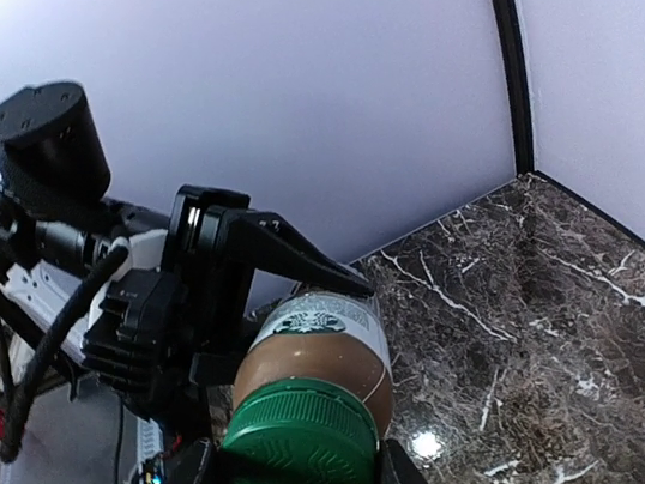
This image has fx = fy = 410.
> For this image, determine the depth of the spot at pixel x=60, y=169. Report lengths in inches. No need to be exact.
7 in
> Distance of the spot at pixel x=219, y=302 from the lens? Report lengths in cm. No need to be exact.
22 cm
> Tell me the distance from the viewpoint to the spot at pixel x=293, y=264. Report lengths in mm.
188 mm
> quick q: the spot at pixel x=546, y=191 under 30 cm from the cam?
No
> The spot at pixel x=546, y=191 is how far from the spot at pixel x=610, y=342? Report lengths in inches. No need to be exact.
13 in
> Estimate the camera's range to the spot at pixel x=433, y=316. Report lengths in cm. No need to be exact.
56 cm
